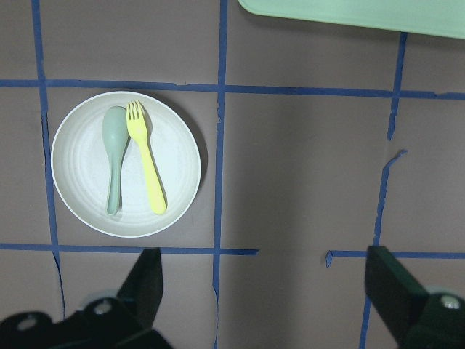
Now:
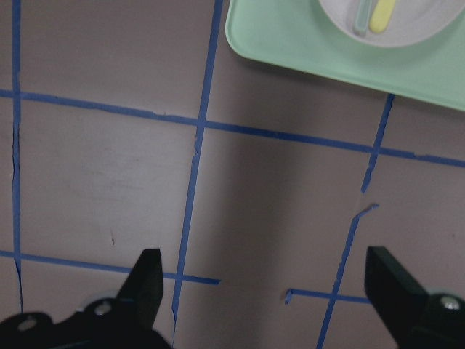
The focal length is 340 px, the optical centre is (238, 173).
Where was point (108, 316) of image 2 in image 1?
on the gripper
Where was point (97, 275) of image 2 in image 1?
hidden
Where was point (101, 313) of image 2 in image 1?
on the gripper
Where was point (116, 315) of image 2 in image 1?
on the gripper
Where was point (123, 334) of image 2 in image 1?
on the gripper
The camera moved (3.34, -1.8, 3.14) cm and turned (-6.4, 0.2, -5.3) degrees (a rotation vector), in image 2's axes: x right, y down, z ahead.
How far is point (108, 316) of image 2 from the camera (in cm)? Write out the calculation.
Same point in image 1: it moves with the camera, so can't triangulate
Estimated depth ≈ 9.5 cm
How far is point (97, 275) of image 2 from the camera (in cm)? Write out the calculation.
Same point in image 1: hidden, so can't triangulate
Estimated depth ≈ 51.9 cm
